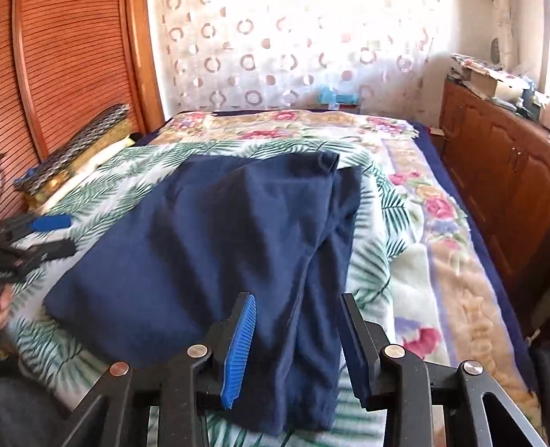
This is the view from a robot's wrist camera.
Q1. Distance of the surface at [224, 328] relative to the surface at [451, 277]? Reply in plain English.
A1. It's about 55.4 cm.

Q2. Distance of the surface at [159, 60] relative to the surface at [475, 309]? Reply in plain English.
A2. It's about 263.0 cm.

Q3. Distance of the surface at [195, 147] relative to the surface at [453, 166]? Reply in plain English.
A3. It's about 170.4 cm.

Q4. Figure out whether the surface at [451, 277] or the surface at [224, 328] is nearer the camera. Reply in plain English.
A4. The surface at [224, 328], I think.

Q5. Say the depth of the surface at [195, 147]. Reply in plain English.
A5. 45.4 cm, roughly.

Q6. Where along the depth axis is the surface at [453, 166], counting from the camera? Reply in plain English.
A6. 149.3 cm from the camera.

